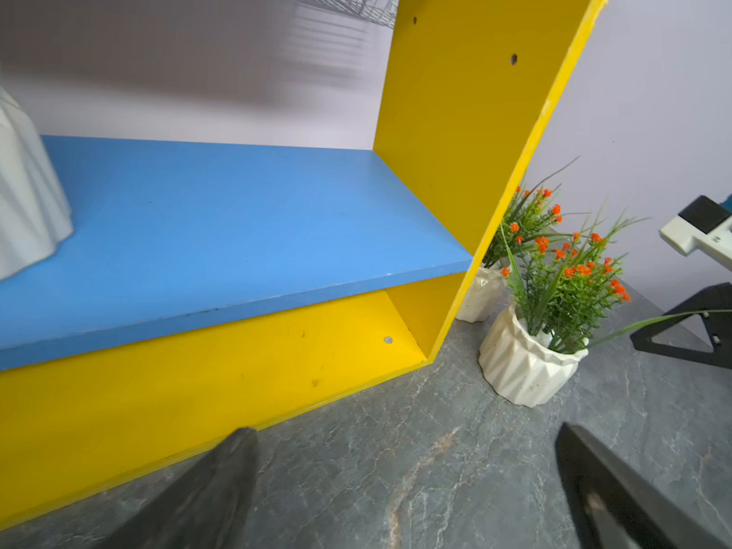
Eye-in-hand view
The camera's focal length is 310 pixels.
For alignment with the white flower pot near 487,288, the direction of travel is right.
For alignment with the orange-blossomed plant near 567,288, the direction of travel is right.
Looking down the gripper's axis, the fingertips are behind the orange-blossomed plant near 567,288 by 7.2 inches.
The white flower pot near 487,288 has a depth from the camera of 14.9 inches.
